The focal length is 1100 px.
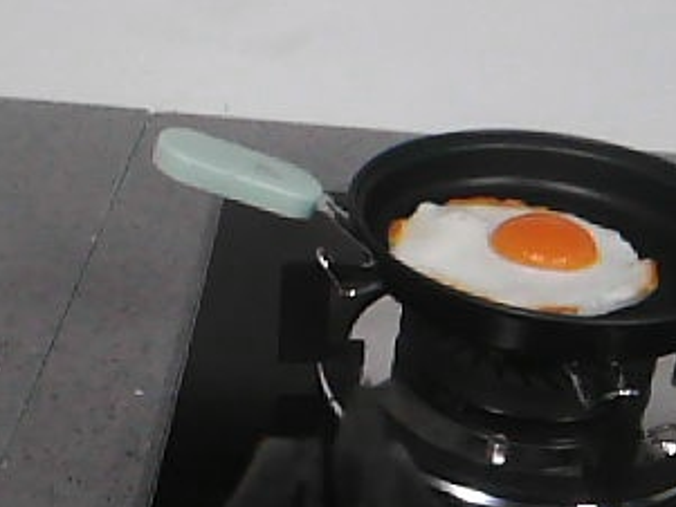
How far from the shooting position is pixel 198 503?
407 millimetres

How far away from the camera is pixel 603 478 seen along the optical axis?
0.413m

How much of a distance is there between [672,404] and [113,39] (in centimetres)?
41.8

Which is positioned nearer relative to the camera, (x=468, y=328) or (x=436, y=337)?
(x=468, y=328)

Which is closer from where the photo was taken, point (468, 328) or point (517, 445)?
point (468, 328)

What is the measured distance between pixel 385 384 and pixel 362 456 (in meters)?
0.345

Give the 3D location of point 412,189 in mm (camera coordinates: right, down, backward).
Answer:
(33, -28, -488)

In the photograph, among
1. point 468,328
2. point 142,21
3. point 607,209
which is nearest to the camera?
point 468,328

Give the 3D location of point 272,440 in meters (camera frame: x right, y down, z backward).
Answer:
(-0.024, 0.069, -0.402)

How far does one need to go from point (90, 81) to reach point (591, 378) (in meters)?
0.437

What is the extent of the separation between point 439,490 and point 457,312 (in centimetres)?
7.2

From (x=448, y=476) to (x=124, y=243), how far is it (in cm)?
23.7

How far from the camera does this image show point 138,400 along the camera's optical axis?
462mm

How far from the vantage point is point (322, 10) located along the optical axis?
0.688m

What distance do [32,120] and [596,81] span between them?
35.8 cm

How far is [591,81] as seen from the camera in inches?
27.90

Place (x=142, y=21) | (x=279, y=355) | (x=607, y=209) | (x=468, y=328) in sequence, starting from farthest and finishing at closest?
1. (x=142, y=21)
2. (x=607, y=209)
3. (x=279, y=355)
4. (x=468, y=328)

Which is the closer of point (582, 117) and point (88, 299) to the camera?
point (88, 299)

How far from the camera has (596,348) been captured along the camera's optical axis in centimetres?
38.1

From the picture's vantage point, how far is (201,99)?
2.364ft

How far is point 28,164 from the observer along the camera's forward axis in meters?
0.638

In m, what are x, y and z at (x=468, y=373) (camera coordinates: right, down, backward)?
(0.052, 0.048, -0.435)

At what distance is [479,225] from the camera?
453mm
